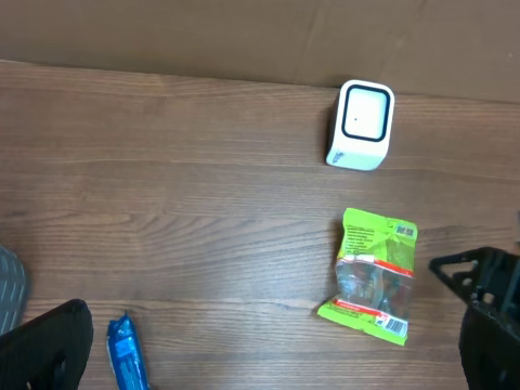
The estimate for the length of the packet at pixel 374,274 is 0.177 m.
